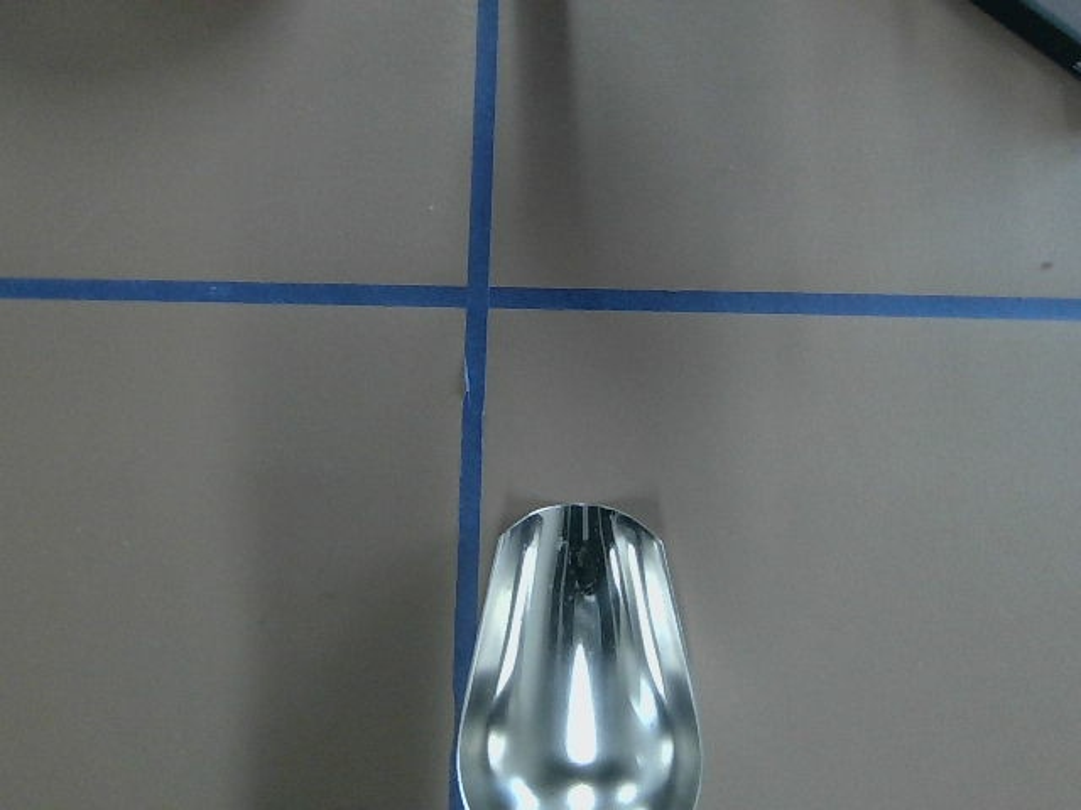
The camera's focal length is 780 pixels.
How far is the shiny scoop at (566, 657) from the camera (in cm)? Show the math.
Physical span ≈ 9.0 cm
Opposite edges: (473, 657), (686, 657)
Apparent span = 686 - 473 = 213 px
Distance = focal length · physical span / apparent span = 780 · 9.0 / 213 = 33.0 cm
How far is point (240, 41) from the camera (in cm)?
36.9
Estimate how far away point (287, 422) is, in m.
0.36
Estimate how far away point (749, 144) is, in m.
0.36
